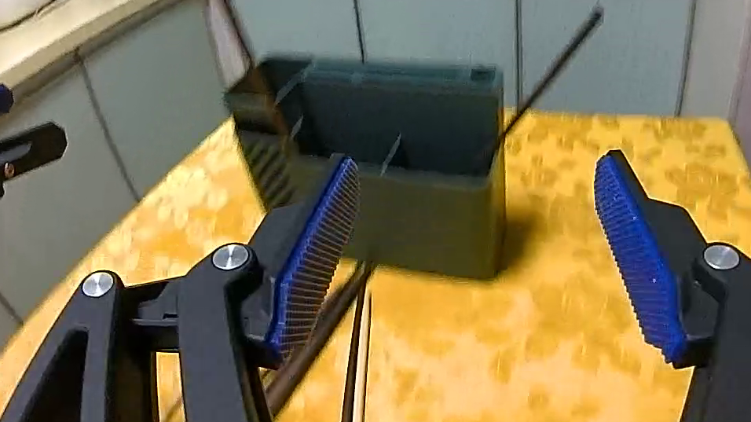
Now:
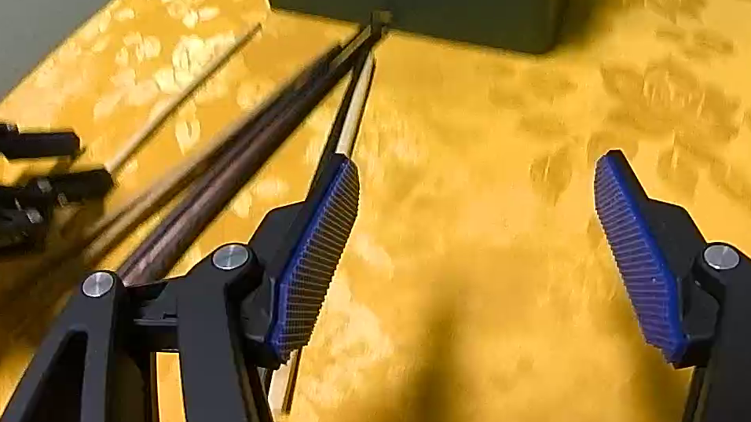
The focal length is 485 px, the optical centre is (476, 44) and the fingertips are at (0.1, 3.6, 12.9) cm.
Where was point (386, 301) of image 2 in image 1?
out of view
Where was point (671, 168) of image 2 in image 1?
[581, 358]
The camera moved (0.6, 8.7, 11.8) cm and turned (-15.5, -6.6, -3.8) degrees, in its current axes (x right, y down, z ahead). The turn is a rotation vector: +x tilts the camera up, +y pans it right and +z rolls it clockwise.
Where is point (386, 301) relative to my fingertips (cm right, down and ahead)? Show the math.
Same point in image 1: out of view, so can't triangulate
Depth by eye ~ 16.8 cm
Right of the camera ~ -3.5 cm
Down from the camera ~ 10.0 cm
Offset = (right, down, depth) - fingertips = (-3.5, 10.0, 16.8) - (0.1, 3.6, 12.9) = (-3.6, 6.4, 3.9) cm
Is that point where the fingertips would close? no
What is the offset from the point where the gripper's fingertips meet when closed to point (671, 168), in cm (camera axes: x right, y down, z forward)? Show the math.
Same point in image 1: (581, 358)
Lens distortion: large, but it has little effect on this depth
Without the rotation = (581, 358) rotated by (15.5, 6.6, 3.8) degrees = (609, 209)
Shift in x = 609 - 671 = -62 px
Pixels from centre = 609 - 476 = 133 px
Depth = (focal length * move right - pixels from centre * move ahead) / shift = (485 * 0.6 - 133 * 11.8) / (-62) = (291 - 1569.4) / (-62) = -1278.4 / (-62) = 20.6 cm
Right of the camera ~ 9.0 cm
Down from the camera ~ 5.7 cm
Offset = (right, down, depth) - fingertips = (9.0, 5.7, 20.6) - (0.1, 3.6, 12.9) = (8.9, 2.1, 7.7) cm
Is that point where the fingertips would close? no
